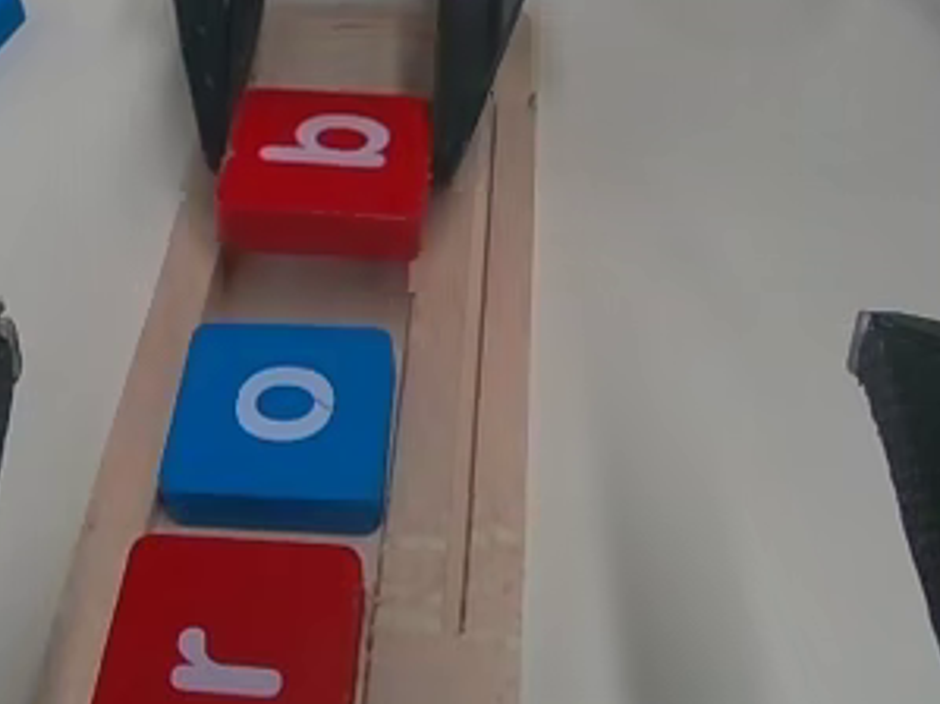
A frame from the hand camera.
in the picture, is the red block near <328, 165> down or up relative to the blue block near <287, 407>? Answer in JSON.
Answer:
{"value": "up"}
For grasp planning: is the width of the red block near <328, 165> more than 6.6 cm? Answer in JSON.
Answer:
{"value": false}
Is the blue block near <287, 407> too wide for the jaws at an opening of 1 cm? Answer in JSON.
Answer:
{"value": true}
